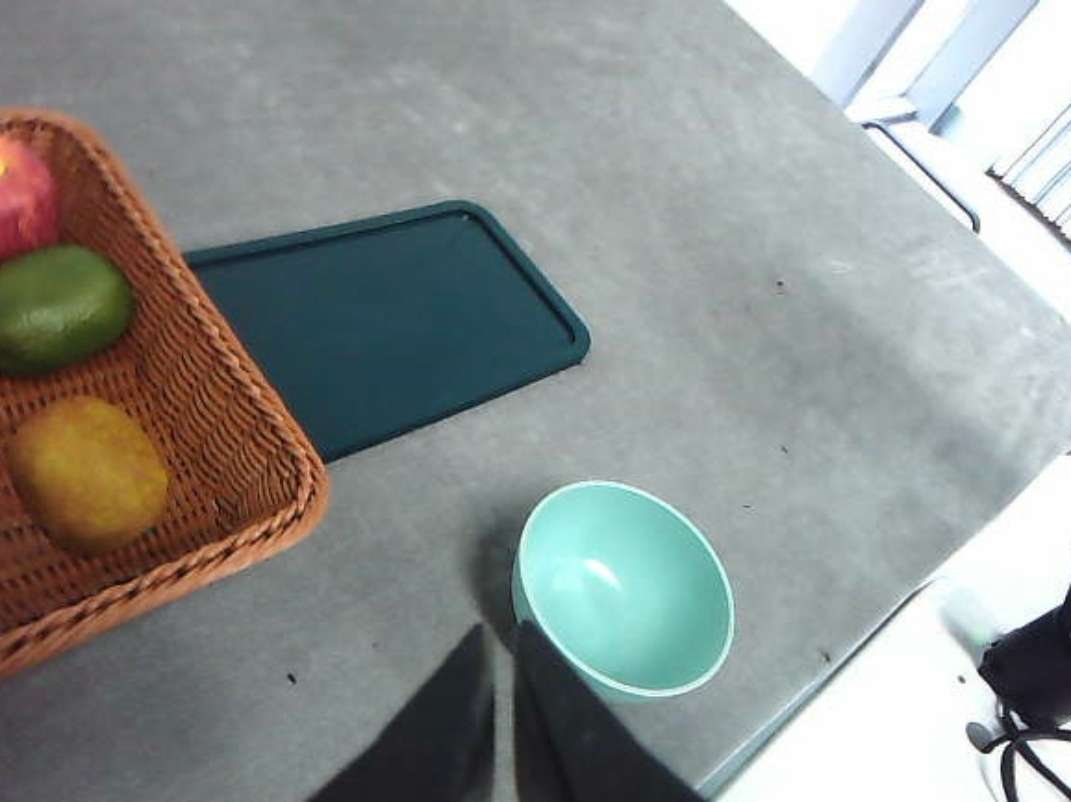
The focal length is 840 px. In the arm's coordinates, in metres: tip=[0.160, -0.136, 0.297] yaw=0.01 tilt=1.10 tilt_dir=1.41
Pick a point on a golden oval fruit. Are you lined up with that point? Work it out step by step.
Golden oval fruit: pixel (89, 475)
Spot straight below the gripper: below the picture
Error right in the picture ≈ -0.115 m
Error up in the picture ≈ 0.165 m
Picture right, in the arm's axes = (cos(yaw), sin(yaw)) = (cos(0.01), sin(0.01)) = (1.000, 0.010)
Picture up, in the arm's axes = (-sin(yaw), cos(yaw)) = (-0.010, 1.000)
Move = error right · picture right + error up · picture up = -0.115 · (1.000, 0.010) + 0.165 · (-0.010, 1.000) = (-0.117, 0.164) m
Target = tip + move = (0.160, -0.136) + (-0.117, 0.164) = (0.043, 0.028) m
Distance to move = √((-0.117)² + 0.164²) = 0.201 m
Lined up (within 0.02 m)? 0.201 ≥ 0.02, so no
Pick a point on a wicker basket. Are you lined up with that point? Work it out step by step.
Wicker basket: pixel (252, 436)
Spot straight below the gripper: below the picture
Error right in the picture ≈ -0.056 m
Error up in the picture ≈ 0.208 m
Picture right, in the arm's axes = (cos(yaw), sin(yaw)) = (cos(0.01), sin(0.01)) = (1.000, 0.010)
Picture up, in the arm's axes = (-sin(yaw), cos(yaw)) = (-0.010, 1.000)
Move = error right · picture right + error up · picture up = -0.056 · (1.000, 0.010) + 0.208 · (-0.010, 1.000) = (-0.058, 0.207) m
Target = tip + move = (0.160, -0.136) + (-0.058, 0.207) = (0.102, 0.071) m
Distance to move = √((-0.058)² + 0.207²) = 0.215 m
Lined up (within 0.02 m)? 0.215 ≥ 0.02, so no
